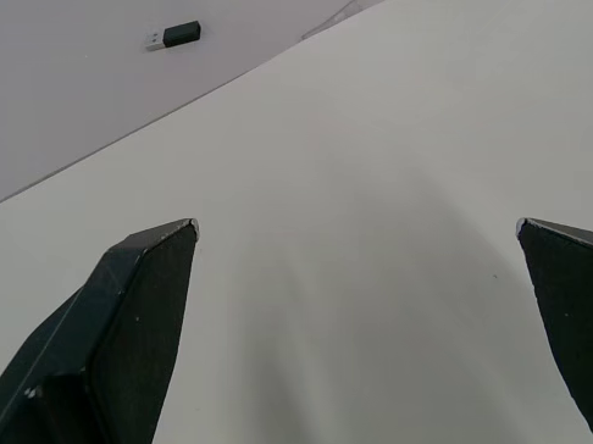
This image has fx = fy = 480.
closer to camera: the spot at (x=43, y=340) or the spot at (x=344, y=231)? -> the spot at (x=43, y=340)
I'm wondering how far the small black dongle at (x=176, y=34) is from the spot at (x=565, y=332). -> approximately 28.4 centimeters
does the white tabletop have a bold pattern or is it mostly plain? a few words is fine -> mostly plain and smooth
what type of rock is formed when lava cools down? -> igneous rock
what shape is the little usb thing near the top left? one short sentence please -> it's a small, stubby rectangular block.
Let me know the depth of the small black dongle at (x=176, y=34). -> approximately 30.0 centimeters
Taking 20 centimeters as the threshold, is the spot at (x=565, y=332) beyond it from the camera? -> no
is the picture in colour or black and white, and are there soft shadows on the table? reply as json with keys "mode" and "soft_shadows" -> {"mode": "colour", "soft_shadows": true}
